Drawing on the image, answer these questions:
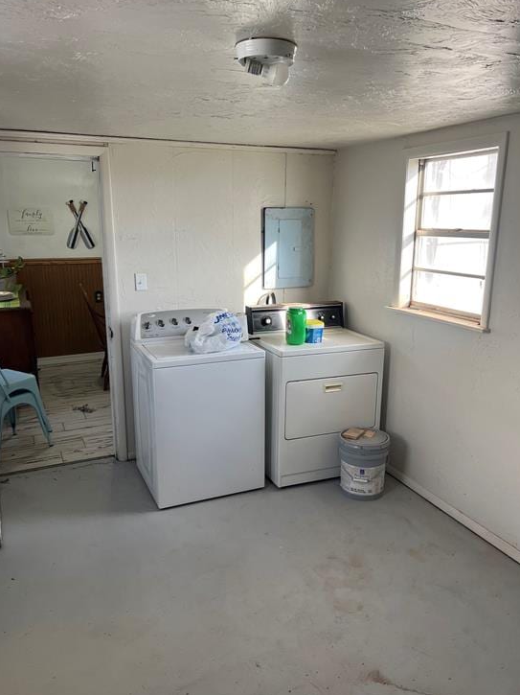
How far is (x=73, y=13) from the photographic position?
128 centimetres

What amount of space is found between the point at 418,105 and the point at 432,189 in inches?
36.1

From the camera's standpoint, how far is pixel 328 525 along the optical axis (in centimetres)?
297

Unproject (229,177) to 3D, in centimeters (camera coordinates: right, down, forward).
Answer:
(-21, -116, 370)

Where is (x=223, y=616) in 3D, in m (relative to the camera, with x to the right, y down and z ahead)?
(-0.15, 1.14, 2.27)

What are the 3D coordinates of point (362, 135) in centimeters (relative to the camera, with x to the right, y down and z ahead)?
(62, -127, 327)

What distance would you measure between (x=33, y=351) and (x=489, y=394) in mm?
3884

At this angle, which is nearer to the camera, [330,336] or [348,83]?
[348,83]

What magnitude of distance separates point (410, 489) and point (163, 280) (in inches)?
82.6

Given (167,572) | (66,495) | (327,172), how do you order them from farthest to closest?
1. (327,172)
2. (66,495)
3. (167,572)

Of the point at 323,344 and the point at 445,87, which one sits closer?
the point at 445,87

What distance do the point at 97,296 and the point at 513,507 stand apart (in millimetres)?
4919

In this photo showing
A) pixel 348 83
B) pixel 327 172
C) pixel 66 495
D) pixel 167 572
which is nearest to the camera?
pixel 348 83

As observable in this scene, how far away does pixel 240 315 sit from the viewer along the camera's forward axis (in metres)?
3.47

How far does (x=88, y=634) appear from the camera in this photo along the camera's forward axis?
2166 mm

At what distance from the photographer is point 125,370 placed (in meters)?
3.66

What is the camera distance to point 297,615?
7.50ft

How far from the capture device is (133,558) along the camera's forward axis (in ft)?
8.72

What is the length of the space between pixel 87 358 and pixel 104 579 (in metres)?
4.12

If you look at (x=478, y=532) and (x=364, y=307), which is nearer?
(x=478, y=532)

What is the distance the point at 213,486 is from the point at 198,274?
1.43m

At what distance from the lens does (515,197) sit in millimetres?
2554

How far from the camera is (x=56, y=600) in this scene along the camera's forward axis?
2.35 meters
